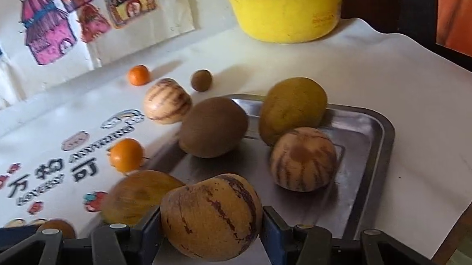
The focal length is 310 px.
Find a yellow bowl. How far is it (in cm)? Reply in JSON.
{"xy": [306, 15], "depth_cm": 38.6}
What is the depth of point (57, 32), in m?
0.407
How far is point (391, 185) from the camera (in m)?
0.209
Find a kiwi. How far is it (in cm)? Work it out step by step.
Position in the image: (213, 127)
Opposite edges: (192, 155), (234, 101)
Apparent span = √((234 − 192)² + (155 − 101)²) = 68 px
Physical span ≈ 6.1 cm
Depth = focal length × physical span / apparent span = 310 × 6.1 / 68 = 27.8 cm
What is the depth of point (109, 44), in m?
0.454
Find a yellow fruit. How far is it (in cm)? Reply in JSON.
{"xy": [296, 103], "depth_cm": 24.9}
